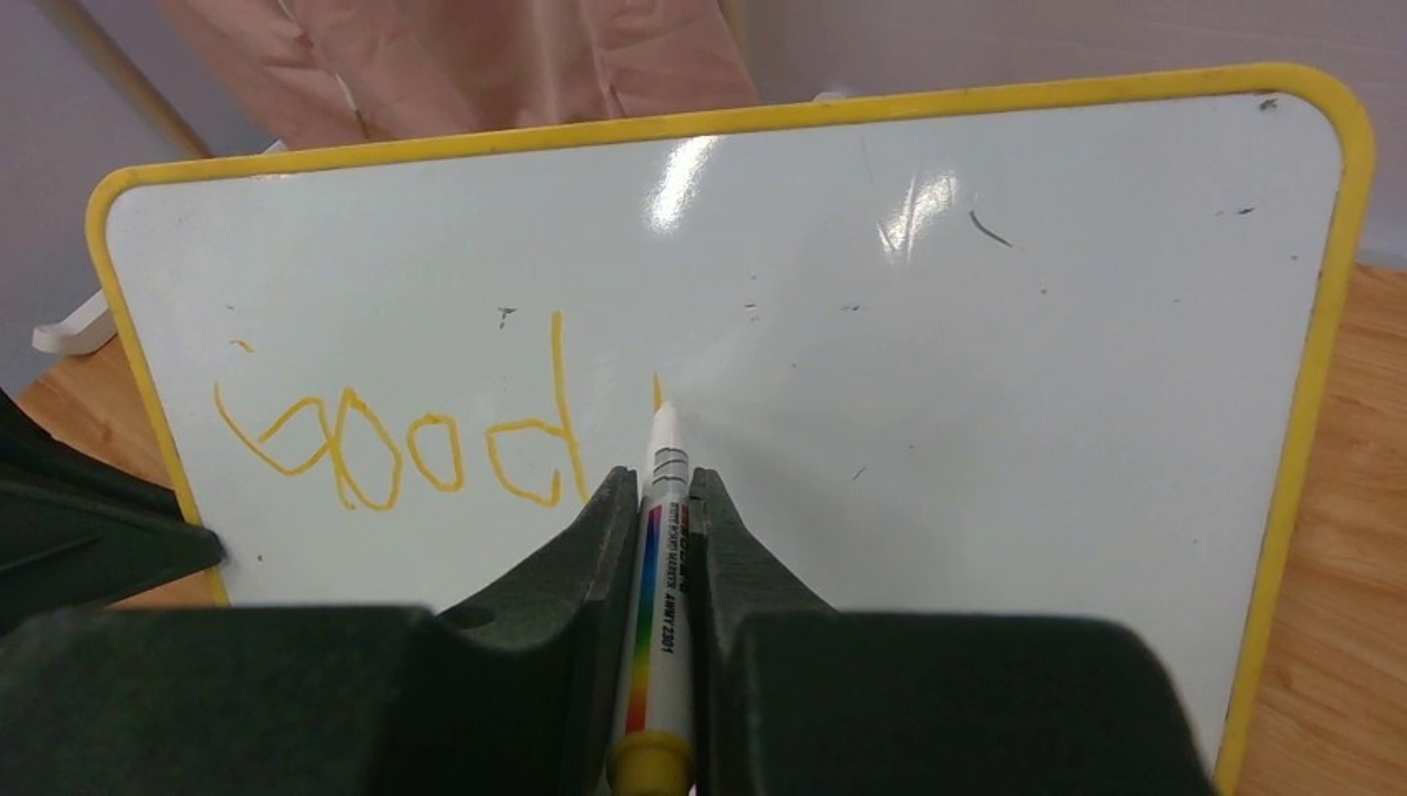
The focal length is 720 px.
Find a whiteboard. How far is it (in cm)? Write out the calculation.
Position in the image: (954, 299)
Opposite edges: (94, 229), (1311, 423)
Size in the image = sqrt((1311 - 94)^2 + (423 - 229)^2) = 1232 px
True size ≈ 34.2 cm
Distance = focal length * true size / size in the image = 720 * 34.2 / 1232 = 20.0 cm
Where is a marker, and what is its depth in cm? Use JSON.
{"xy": [652, 753], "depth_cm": 7.6}
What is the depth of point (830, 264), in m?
0.18
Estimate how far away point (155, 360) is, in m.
0.23
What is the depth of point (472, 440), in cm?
22.0
